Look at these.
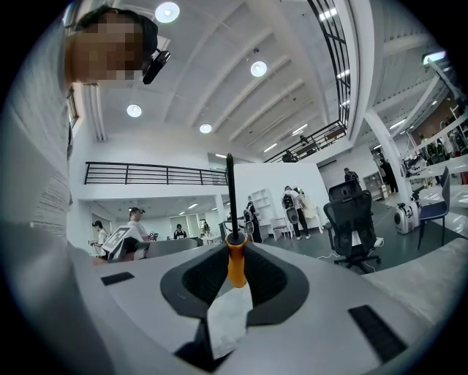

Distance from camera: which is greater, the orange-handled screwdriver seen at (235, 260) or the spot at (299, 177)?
the spot at (299, 177)
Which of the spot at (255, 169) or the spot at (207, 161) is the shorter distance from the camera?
the spot at (255, 169)
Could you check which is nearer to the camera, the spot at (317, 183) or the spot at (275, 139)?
the spot at (317, 183)
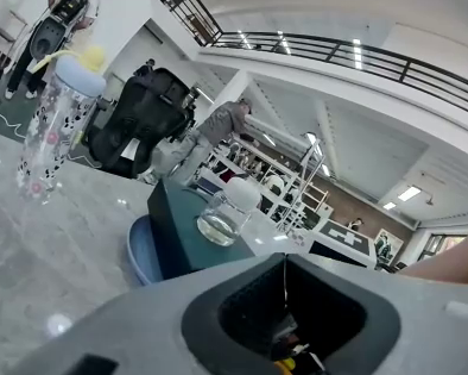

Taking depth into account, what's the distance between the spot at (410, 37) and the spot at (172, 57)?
about 583 centimeters
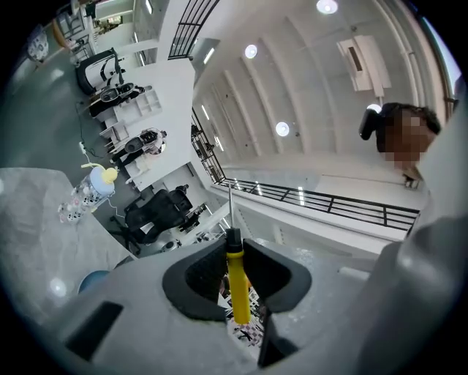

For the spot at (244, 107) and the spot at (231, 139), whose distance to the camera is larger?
the spot at (231, 139)
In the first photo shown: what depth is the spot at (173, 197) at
about 375 centimeters
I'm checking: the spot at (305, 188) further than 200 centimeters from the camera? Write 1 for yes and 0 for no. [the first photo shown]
1
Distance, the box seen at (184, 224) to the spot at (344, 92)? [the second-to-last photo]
about 254 centimeters
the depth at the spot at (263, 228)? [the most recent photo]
about 376 centimeters
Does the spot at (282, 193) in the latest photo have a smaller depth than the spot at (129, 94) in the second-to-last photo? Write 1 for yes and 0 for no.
0
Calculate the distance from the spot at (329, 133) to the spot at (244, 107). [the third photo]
about 423 centimeters
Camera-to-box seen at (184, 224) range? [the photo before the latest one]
about 30 centimeters
